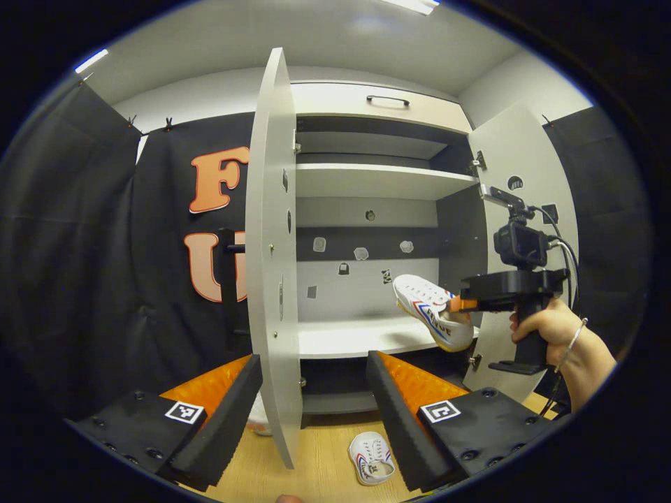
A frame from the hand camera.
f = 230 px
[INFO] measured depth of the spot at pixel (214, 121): 81 cm
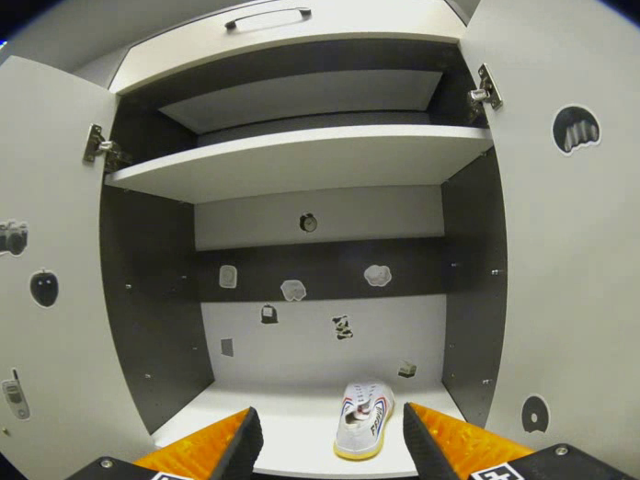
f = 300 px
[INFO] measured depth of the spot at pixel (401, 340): 42 cm
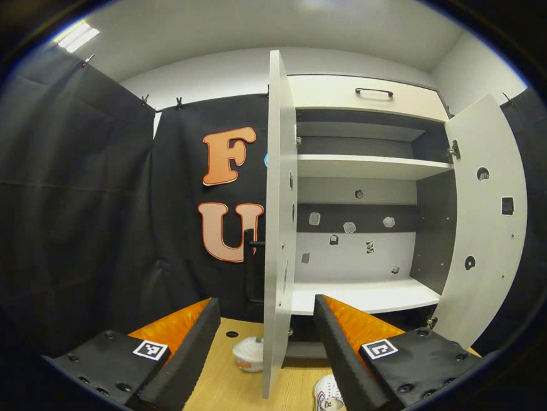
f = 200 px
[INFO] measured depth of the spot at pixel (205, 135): 96 cm
